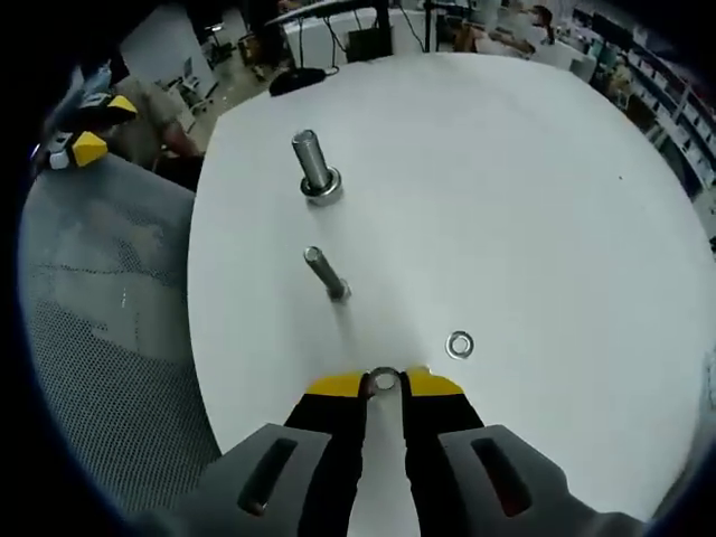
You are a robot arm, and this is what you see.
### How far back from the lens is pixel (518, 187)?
0.202 m.

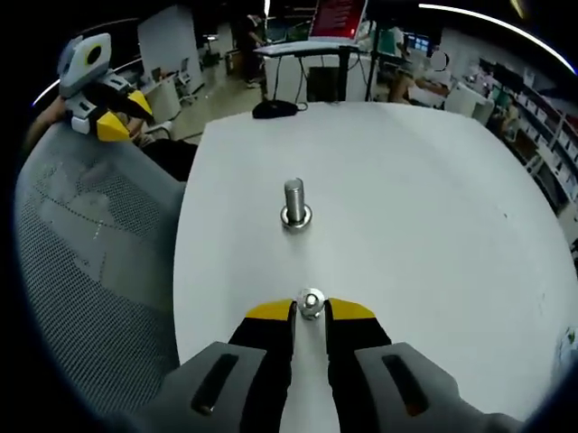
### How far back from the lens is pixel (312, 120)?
0.409 m.

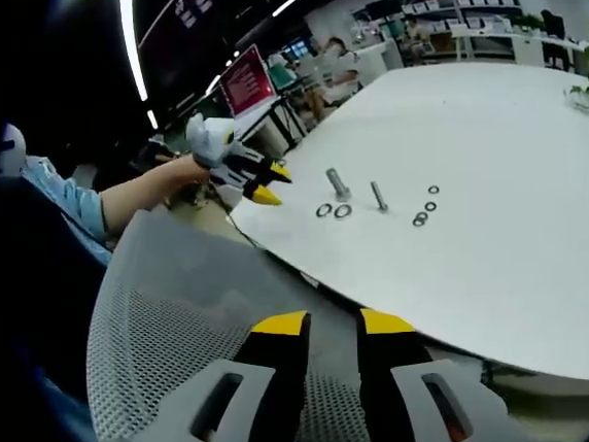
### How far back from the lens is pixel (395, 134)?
0.477 m.

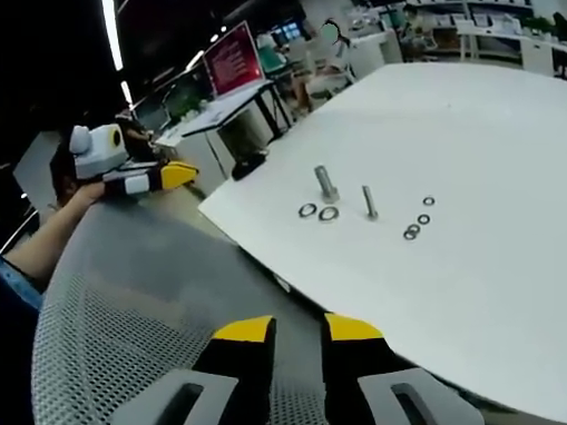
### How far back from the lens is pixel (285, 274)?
0.345 m.

